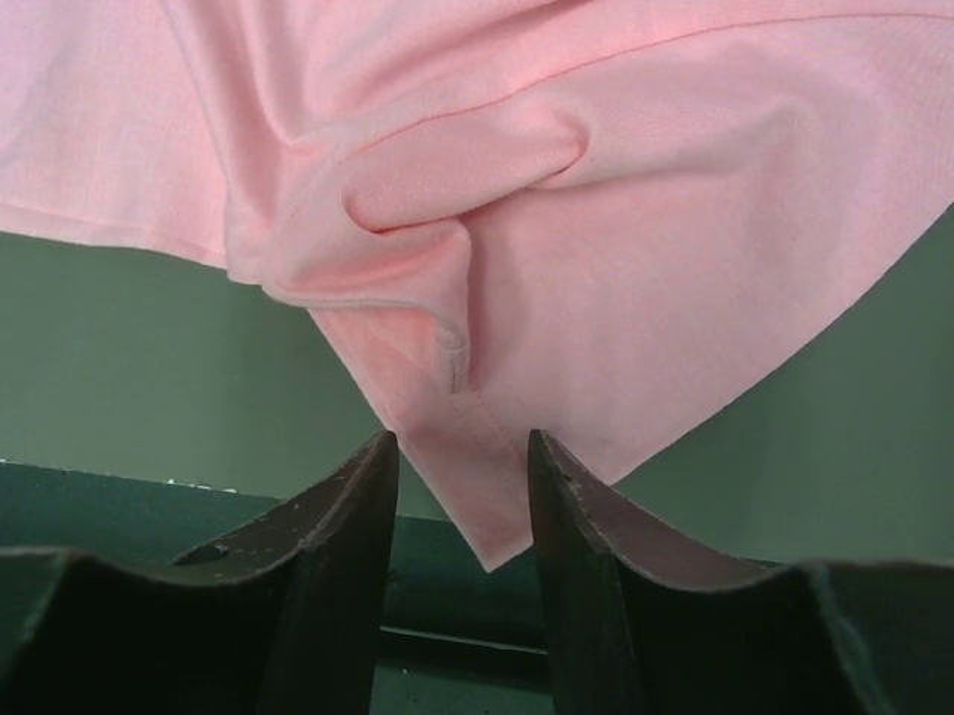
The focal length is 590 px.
Q1. how far r the fingers from the pink cloth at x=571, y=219
Answer in inches.
A1. My estimate: 2.5 inches.

